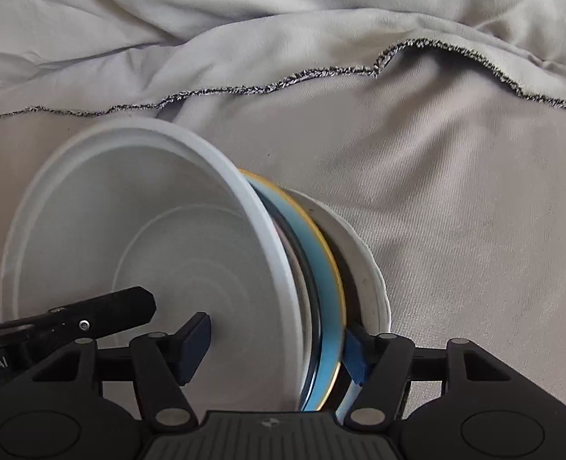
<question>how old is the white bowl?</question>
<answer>can't tell from the photo</answer>
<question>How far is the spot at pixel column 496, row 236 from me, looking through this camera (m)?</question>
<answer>around 0.200 m</answer>
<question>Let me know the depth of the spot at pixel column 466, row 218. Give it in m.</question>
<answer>around 0.211 m</answer>
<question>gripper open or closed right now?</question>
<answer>open, jaws apart</answer>
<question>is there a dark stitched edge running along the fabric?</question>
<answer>Yes, a dark stitched edge runs across the fabric near the top.</answer>
